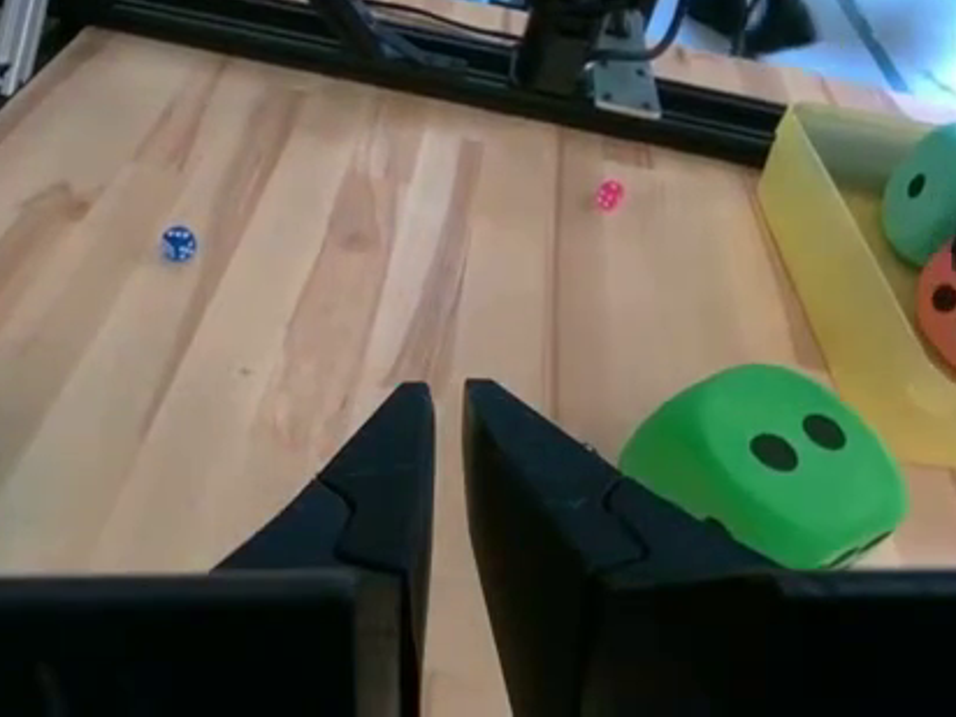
Tap the tiny blue die seen at [179, 244] on its side farthest from the bright green die seen at [752, 451]. Does it scoot right or left as the camera sees it?
Answer: right
If this image were rotated 180 degrees, which side of the gripper would the tiny blue die seen at [179, 244] be on, left or right?
Answer: right
Suppose a sound pulse were emitted from the camera. Which would it hit sooner, the tiny blue die seen at [179, 244] or the bright green die seen at [752, 451]?
Answer: the bright green die
Which of the tiny blue die seen at [179, 244] or the bright green die seen at [752, 451] could the wrist camera touch with a shorter straight move?
Answer: the bright green die
